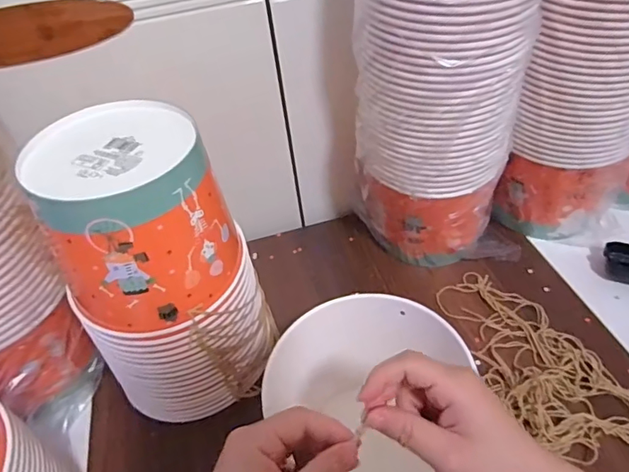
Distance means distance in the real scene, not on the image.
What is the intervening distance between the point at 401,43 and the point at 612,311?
15.70 inches

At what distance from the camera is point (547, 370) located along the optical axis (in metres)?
0.500

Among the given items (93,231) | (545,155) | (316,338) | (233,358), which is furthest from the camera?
(545,155)

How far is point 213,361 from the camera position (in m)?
0.454

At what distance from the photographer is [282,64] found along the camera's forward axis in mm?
556

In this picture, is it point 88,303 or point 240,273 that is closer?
point 88,303

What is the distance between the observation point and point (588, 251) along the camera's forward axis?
2.052 ft

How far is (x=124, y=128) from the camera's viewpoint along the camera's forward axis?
40.6cm

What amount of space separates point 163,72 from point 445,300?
484 mm

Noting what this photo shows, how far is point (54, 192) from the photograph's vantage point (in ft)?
1.136

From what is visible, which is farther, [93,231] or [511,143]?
[511,143]

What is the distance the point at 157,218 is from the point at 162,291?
64 mm

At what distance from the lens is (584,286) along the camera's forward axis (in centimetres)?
59.0

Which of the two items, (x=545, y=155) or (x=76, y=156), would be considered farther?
(x=545, y=155)

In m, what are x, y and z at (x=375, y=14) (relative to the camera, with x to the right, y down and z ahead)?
(0.054, -0.196, 0.420)

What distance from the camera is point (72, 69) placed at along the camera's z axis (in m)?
0.633

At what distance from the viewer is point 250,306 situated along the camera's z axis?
489 mm

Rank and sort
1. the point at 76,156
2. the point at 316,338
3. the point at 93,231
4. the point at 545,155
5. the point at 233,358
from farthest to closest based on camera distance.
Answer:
the point at 545,155 → the point at 233,358 → the point at 316,338 → the point at 76,156 → the point at 93,231

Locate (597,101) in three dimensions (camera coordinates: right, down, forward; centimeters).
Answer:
(29.2, -13.9, 48.4)

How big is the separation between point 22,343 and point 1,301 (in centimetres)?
4.8

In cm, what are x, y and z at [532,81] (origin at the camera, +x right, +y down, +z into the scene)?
(22.9, -16.3, 49.5)

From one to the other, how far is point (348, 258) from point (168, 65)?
0.361m

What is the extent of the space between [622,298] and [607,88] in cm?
25.4
